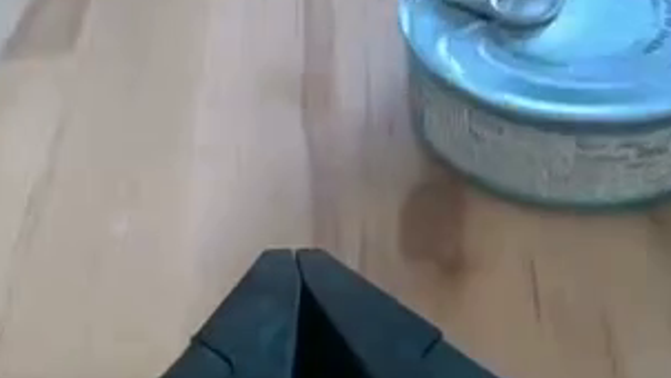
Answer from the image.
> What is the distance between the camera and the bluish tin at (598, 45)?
Somewhere near 17.2 centimetres.
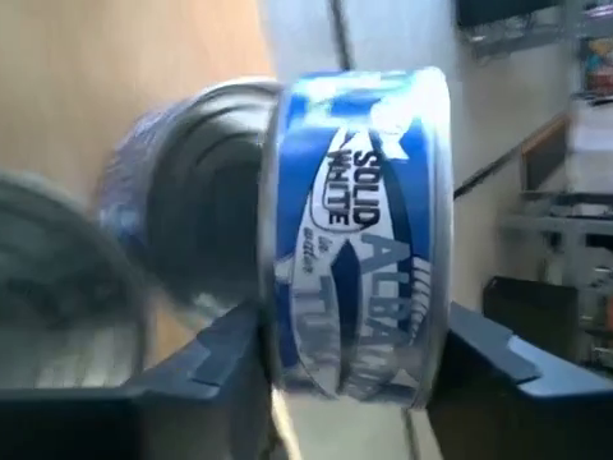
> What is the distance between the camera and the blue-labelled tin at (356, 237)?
Somewhere near 7.3 centimetres.
